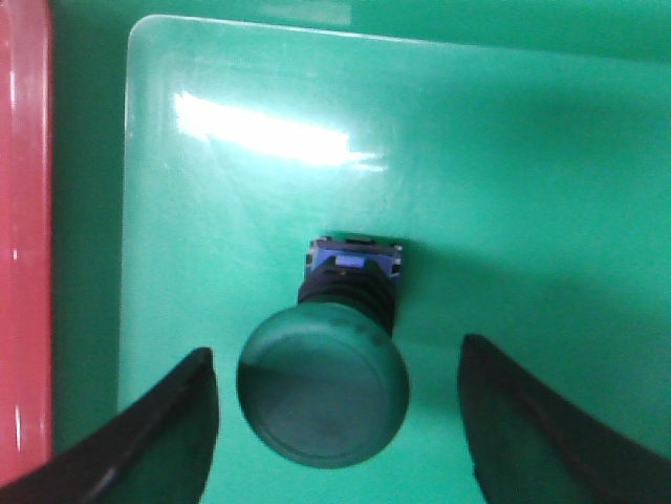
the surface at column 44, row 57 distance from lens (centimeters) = 16
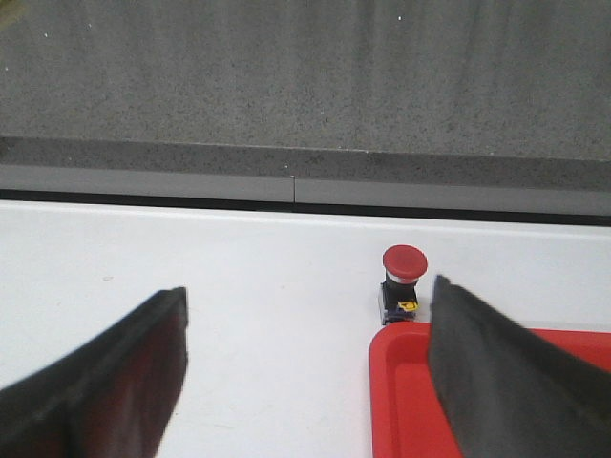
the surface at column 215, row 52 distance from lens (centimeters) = 71
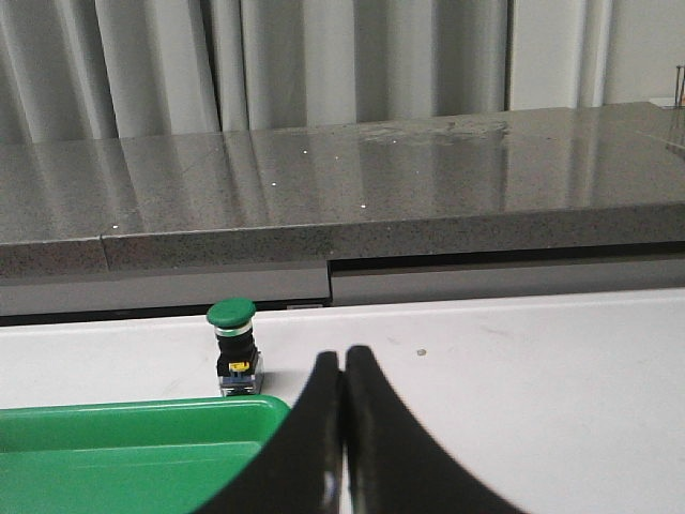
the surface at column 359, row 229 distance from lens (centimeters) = 52
